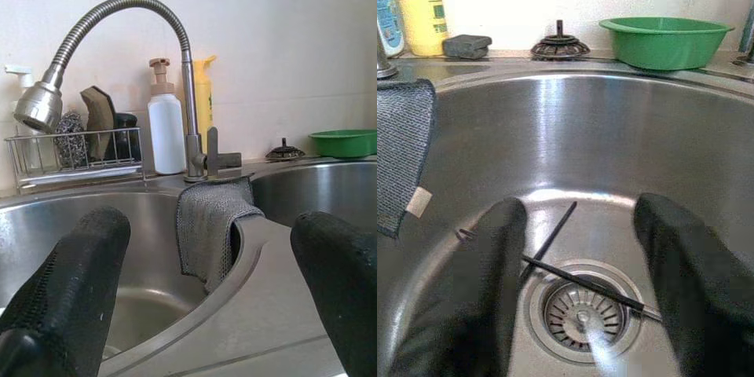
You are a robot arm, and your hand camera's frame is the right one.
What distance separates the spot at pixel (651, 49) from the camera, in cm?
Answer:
35.1
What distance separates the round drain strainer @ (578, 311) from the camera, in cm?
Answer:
34.7
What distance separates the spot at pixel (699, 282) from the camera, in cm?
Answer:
6.2
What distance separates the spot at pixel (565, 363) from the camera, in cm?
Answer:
30.5
